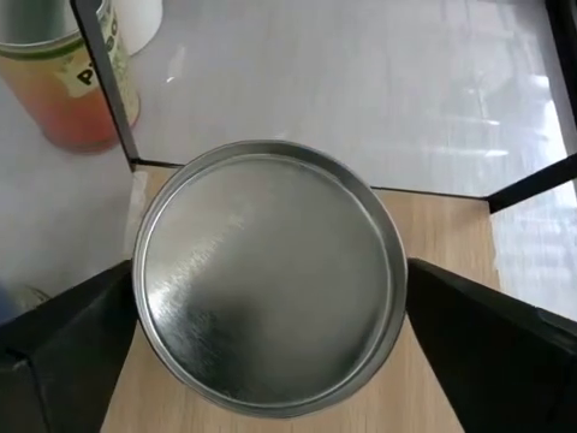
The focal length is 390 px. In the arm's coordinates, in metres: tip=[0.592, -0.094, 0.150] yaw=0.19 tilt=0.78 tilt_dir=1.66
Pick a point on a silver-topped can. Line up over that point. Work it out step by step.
Silver-topped can: pixel (268, 277)
Spot straight below the gripper: (280, 282)
Gap right in the image ≈ -0.004 m
Gap up in the image ≈ -0.001 m
Image right, in the arm's axes = (cos(yaw), sin(yaw)) = (cos(0.19), sin(0.19)) = (0.982, 0.189)
Image up, in the arm's axes = (-sin(yaw), cos(yaw)) = (-0.189, 0.982)
Move = gap right × image right + gap up × image up = -0.004 × (0.982, 0.189) + (-0.001) × (-0.189, 0.982) = (-0.004, -0.002) m
New position = tip + move = (0.592, -0.094) + (-0.004, -0.002) = (0.588, -0.096) m
Length of the move = √((-0.004)² + (-0.002)²) = 0.004 m
Lined up already (within 0.02 m)? 0.004 < 0.02, so yes
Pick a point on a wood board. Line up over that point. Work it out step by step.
Wood board: pixel (452, 241)
Spot straight below the gripper: (280, 282)
Gap right in the image ≈ 0.111 m
Gap up in the image ≈ 0.046 m
Image right, in the arm's axes = (cos(yaw), sin(yaw)) = (cos(0.19), sin(0.19)) = (0.982, 0.189)
Image up, in the arm's axes = (-sin(yaw), cos(yaw)) = (-0.189, 0.982)
Move = gap right × image right + gap up × image up = 0.111 × (0.982, 0.189) + 0.046 × (-0.189, 0.982) = (0.100, 0.066) m
New position = tip + move = (0.592, -0.094) + (0.100, 0.066) = (0.692, -0.028) m
Length of the move = √(0.100² + 0.066²) = 0.120 m
Lined up already (within 0.02 m)? 0.120 ≥ 0.02, so no
